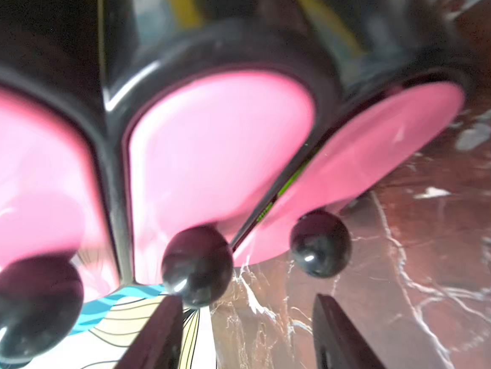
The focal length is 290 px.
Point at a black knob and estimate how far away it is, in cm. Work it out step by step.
Location: (197, 259)
Endpoints: (162, 272), (232, 262)
Apparent size = √((232 - 162)² + (272 - 262)²) = 71 px
Physical size ≈ 2.8 cm
Depth = focal length × physical size / apparent size = 290 × 2.8 / 71 = 11.4 cm
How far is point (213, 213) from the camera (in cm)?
11.3
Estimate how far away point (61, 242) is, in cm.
9.8
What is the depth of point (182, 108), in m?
0.06
